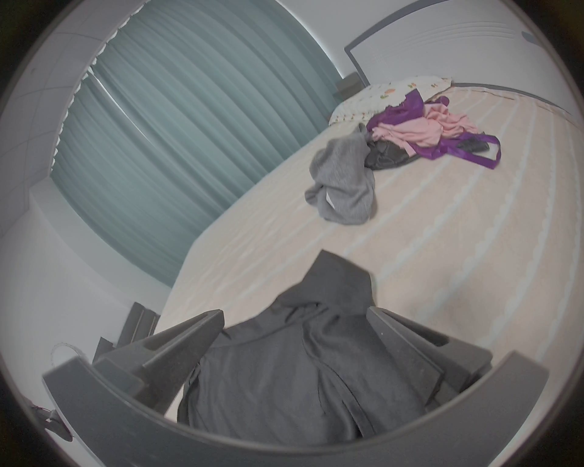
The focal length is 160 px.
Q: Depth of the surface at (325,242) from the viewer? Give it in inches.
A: 12.2 inches or so.
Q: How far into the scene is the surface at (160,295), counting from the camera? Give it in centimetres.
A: 181.3 centimetres from the camera.
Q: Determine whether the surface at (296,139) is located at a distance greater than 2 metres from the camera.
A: No
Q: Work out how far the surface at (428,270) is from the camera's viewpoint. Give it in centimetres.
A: 16.0 centimetres from the camera.
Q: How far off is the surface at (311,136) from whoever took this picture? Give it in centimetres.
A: Roughly 130.5 centimetres.
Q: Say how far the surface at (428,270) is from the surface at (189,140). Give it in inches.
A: Estimated: 66.0 inches.
